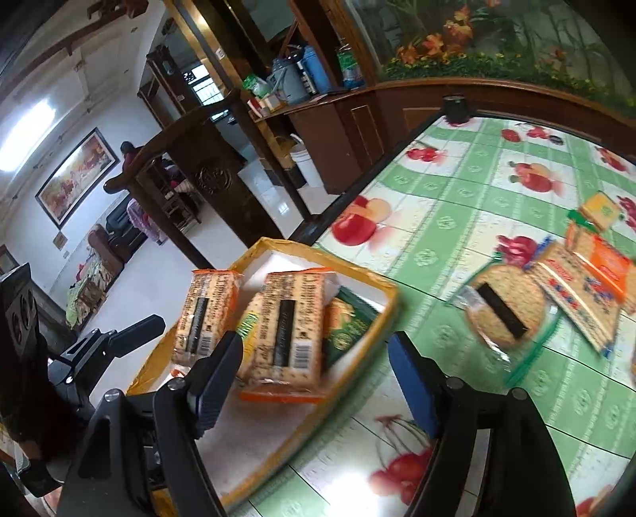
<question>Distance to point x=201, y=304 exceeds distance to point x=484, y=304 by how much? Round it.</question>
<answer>The gap is 0.07 m.</answer>
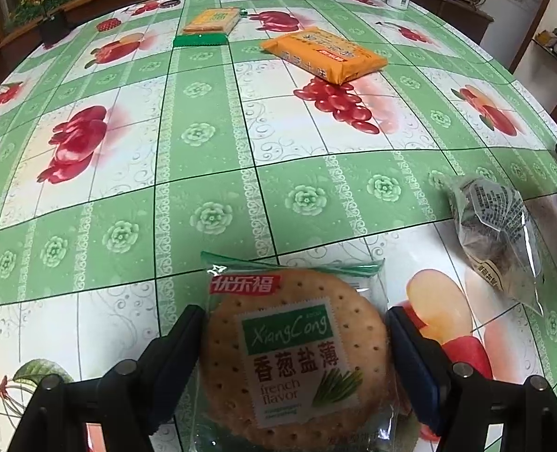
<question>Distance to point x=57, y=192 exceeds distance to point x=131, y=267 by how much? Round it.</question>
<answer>The gap is 0.02 m.</answer>
